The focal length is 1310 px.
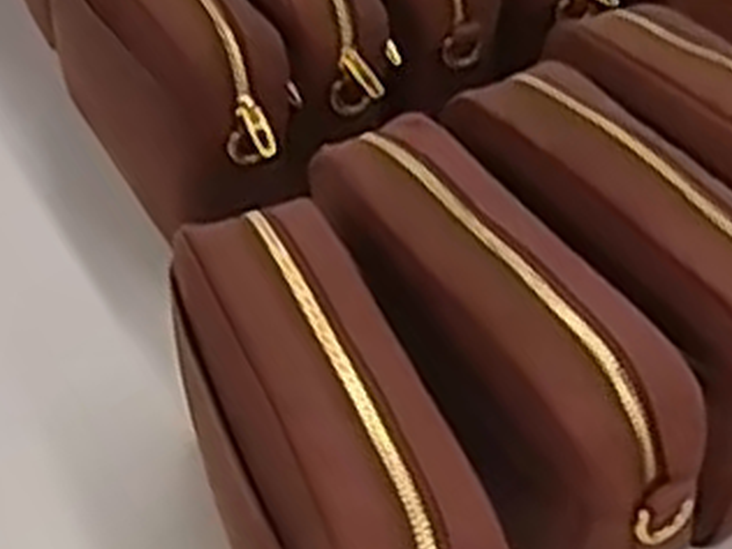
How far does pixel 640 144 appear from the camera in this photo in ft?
1.703

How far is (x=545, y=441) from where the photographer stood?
436 millimetres

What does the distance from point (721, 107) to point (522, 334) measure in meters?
0.168

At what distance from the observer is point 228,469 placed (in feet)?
1.469

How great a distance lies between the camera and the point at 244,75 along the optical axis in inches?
22.70

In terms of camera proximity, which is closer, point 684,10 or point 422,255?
point 422,255

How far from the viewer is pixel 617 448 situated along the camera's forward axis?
0.435m

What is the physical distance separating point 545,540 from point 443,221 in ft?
0.398

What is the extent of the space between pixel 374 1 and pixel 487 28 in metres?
0.062

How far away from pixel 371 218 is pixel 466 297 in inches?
2.28

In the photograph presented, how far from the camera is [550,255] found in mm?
471

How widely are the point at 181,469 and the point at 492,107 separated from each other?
0.654 ft

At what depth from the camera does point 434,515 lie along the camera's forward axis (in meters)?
0.398

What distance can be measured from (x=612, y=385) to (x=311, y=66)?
235 millimetres

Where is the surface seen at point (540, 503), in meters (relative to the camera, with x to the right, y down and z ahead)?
(0.058, 0.076, 0.448)

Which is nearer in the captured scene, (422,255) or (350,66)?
(422,255)

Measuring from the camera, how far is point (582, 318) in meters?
0.449

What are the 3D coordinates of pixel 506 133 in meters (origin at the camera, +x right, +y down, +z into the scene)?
(0.056, -0.057, 0.533)

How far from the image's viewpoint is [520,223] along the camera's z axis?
48.2 cm

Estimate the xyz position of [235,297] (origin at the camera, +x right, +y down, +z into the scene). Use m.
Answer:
(-0.046, 0.008, 0.457)
